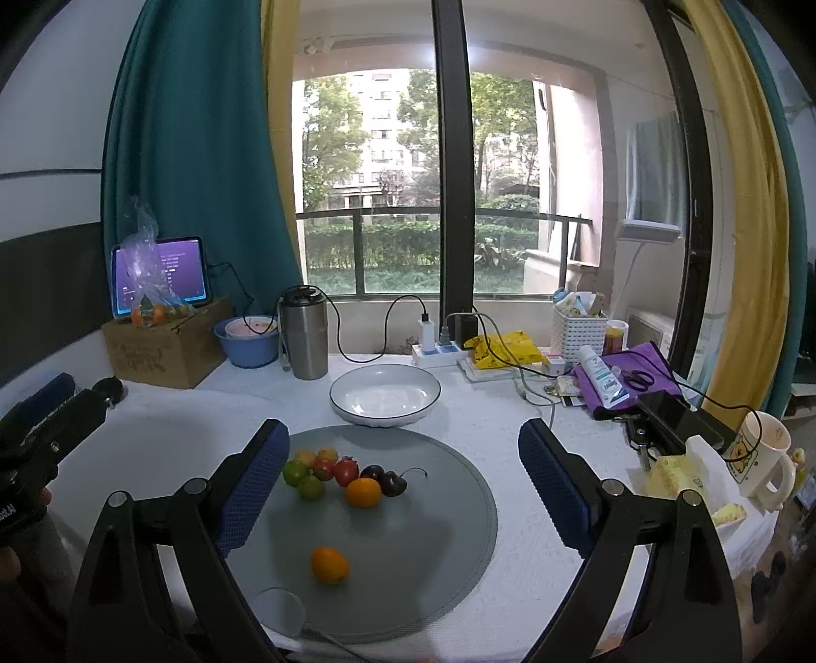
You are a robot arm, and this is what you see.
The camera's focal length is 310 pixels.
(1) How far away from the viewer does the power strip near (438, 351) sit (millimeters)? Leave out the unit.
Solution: 642
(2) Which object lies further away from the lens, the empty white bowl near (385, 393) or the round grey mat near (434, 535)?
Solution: empty white bowl
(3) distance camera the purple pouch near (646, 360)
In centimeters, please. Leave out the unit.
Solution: 46.0
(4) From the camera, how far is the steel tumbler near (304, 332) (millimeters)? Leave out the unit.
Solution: 549
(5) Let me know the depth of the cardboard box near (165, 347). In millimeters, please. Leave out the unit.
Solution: 471
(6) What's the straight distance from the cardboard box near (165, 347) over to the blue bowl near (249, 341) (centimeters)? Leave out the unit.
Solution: 17.6
